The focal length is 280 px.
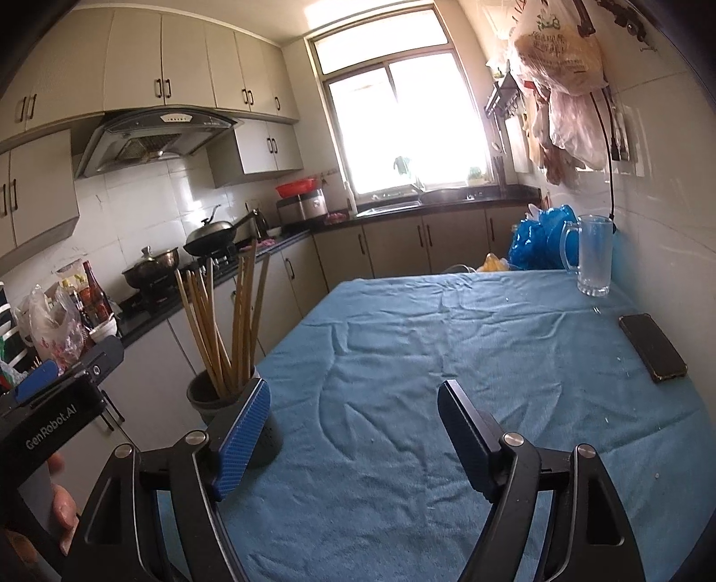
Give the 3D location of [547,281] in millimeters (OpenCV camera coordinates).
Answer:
(420, -59, 481)

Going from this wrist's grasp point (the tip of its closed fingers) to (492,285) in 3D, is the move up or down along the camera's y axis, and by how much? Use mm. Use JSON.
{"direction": "up", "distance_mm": 87}

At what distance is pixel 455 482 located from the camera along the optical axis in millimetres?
196

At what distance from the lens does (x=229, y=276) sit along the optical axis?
1.110m

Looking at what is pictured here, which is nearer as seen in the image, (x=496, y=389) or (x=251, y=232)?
(x=496, y=389)

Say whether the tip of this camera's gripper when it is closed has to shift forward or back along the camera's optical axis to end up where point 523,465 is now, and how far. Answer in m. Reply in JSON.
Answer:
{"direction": "back", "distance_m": 0.073}

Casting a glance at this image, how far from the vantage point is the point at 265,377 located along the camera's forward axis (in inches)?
16.26

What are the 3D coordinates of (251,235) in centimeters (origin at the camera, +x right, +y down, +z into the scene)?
(-74.6, -54.4, 188.5)

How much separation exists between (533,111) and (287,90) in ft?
6.253

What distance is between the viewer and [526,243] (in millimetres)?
702

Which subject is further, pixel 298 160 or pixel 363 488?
pixel 298 160

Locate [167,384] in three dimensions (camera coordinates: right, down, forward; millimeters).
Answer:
(-664, 270, 793)

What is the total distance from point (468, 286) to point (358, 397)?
0.360 meters

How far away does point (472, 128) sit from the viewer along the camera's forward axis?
1.558m

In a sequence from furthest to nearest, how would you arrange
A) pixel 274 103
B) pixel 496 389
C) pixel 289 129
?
pixel 289 129
pixel 274 103
pixel 496 389

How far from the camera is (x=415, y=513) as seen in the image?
17.9cm

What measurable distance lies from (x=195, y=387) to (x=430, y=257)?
58.45 inches

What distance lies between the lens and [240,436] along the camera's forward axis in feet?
0.268

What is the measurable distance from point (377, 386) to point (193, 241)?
1.269m

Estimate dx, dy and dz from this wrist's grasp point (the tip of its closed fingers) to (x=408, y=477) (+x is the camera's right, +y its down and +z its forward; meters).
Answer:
(0.050, 0.118, 0.086)

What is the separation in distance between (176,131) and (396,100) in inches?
62.43

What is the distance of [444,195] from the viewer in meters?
1.452

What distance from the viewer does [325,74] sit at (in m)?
1.701

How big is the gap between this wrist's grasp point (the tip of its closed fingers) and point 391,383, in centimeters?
22.9

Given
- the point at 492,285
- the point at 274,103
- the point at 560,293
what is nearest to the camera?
the point at 560,293

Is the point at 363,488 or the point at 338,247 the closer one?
the point at 363,488
